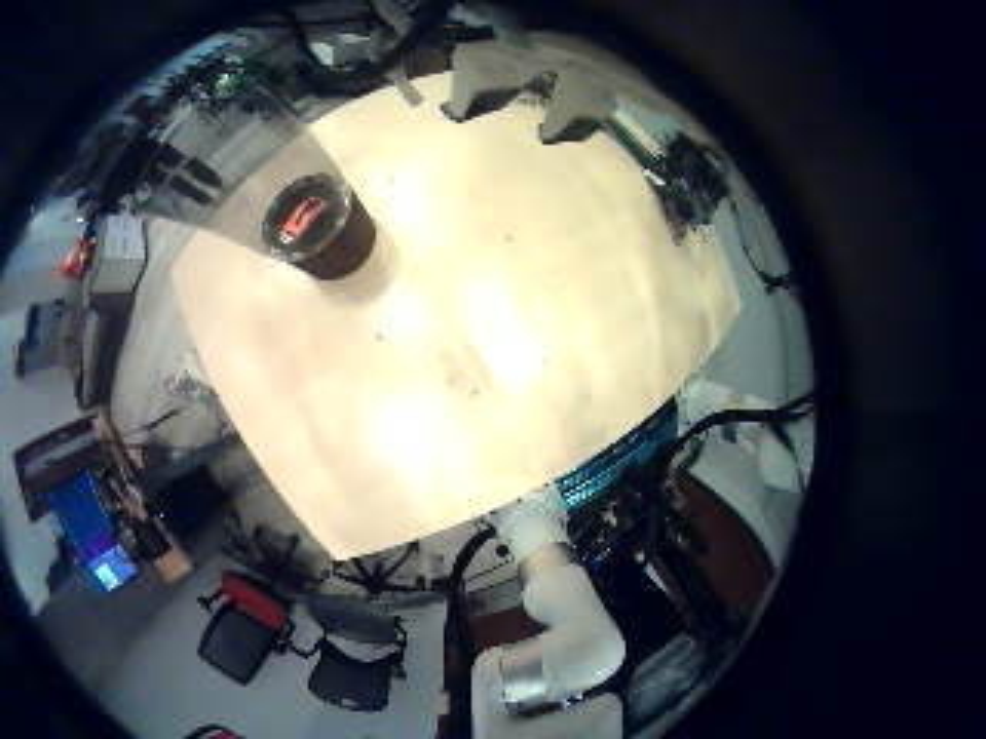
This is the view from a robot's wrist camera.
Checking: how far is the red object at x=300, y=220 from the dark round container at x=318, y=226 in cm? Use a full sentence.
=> The distance of the red object at x=300, y=220 from the dark round container at x=318, y=226 is about 2.1 cm.
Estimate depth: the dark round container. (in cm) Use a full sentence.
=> The dark round container lies at roughly 16.8 cm from the camera.
